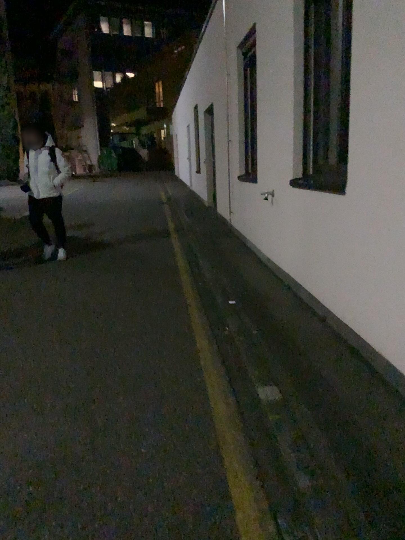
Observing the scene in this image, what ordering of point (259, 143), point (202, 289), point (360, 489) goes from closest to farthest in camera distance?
point (360, 489)
point (202, 289)
point (259, 143)

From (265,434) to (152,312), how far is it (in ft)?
6.24

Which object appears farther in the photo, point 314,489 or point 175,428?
point 175,428

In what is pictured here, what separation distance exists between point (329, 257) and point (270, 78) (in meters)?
2.08

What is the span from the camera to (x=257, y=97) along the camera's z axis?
4.73 metres

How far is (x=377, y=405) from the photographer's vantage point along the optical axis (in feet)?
7.68

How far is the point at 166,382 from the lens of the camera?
2.75 m

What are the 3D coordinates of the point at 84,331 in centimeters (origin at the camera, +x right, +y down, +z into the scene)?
(-92, 53, 354)

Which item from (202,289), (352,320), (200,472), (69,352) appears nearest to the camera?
(200,472)

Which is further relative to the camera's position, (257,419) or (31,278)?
(31,278)

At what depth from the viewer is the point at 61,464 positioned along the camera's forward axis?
2033 millimetres

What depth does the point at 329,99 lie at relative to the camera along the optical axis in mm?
3582

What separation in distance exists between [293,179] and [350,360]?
5.87ft

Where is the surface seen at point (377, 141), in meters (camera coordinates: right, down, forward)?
(0.97, -0.67, 2.46)

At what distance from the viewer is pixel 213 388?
265 centimetres

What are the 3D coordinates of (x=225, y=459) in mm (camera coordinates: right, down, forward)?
(109, 884, 2025)

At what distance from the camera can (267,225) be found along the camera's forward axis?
486cm

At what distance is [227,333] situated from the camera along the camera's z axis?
3.43 m

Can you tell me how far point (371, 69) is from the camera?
2.46m

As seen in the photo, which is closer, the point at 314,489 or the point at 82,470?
the point at 314,489

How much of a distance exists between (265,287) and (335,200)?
55.9 inches

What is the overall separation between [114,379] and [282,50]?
323 centimetres

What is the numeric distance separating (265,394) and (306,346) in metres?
0.67
